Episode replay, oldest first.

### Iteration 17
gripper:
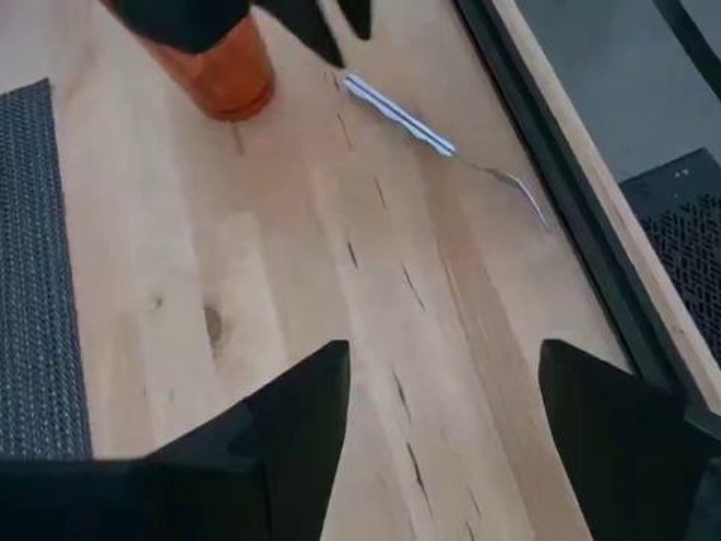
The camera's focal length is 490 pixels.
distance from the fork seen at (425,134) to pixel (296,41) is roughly 13.8 cm

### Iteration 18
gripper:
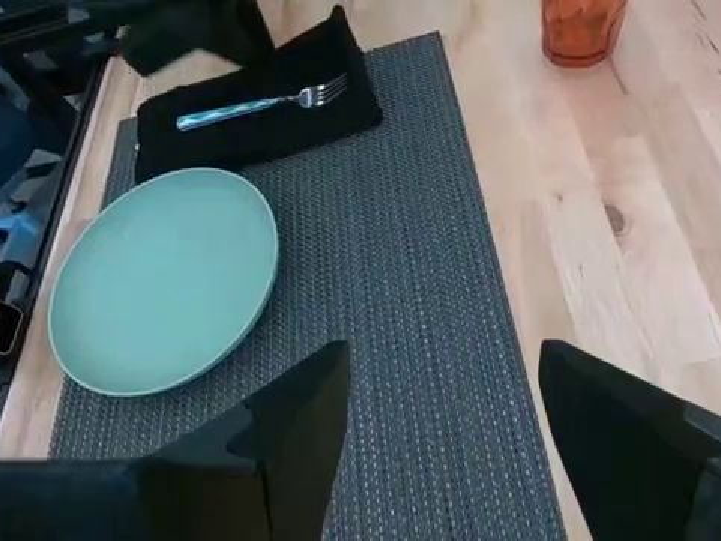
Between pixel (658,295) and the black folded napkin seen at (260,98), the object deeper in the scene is the black folded napkin seen at (260,98).
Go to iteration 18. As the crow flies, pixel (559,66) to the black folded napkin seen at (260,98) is 28.0 cm.

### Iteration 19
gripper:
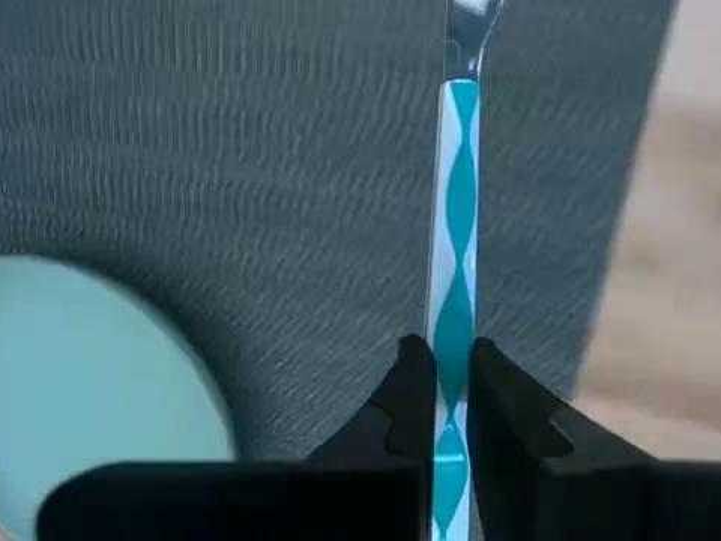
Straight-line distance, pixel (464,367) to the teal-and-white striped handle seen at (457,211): 3.2 cm.
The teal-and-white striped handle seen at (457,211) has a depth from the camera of 10.0 cm.
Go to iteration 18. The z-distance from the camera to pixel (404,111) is 44.6 cm.

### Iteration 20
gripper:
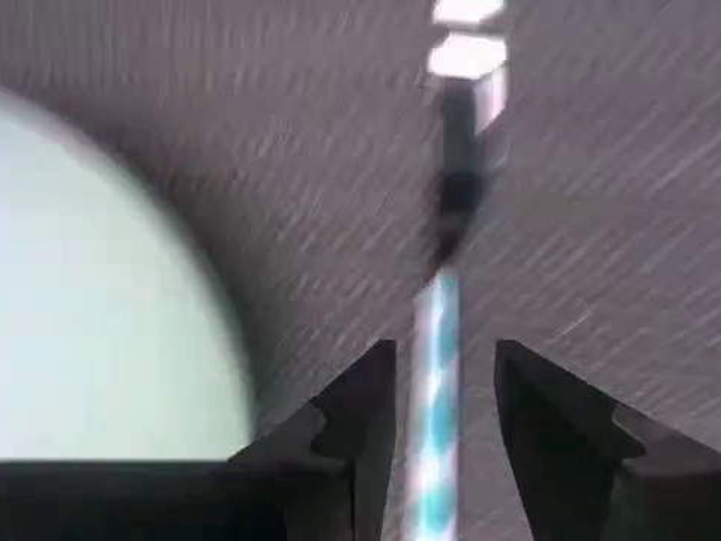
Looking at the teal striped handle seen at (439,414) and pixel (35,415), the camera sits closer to the teal striped handle seen at (439,414).

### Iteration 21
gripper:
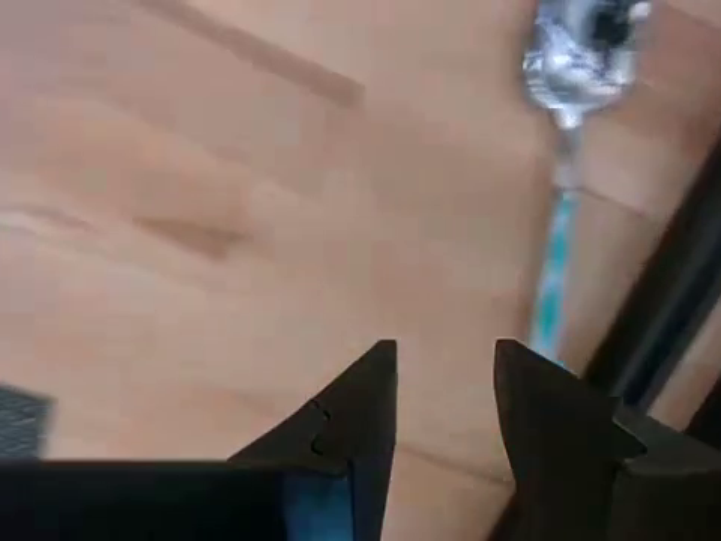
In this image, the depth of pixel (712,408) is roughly 19.0 cm.

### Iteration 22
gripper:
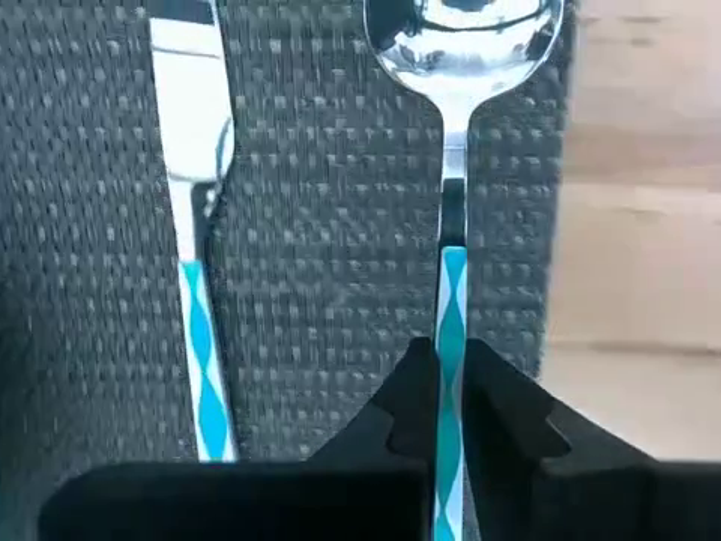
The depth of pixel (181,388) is 16.4 cm.
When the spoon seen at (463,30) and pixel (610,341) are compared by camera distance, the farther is pixel (610,341).
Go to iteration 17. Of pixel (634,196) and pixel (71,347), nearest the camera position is pixel (71,347).
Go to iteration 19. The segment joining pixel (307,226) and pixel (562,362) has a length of 13.5 cm.
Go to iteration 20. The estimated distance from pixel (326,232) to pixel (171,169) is 6.1 cm.
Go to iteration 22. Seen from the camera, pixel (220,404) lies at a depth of 15.7 cm.
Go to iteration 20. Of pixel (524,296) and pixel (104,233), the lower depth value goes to pixel (524,296).
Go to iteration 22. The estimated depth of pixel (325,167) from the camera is 13.5 cm.
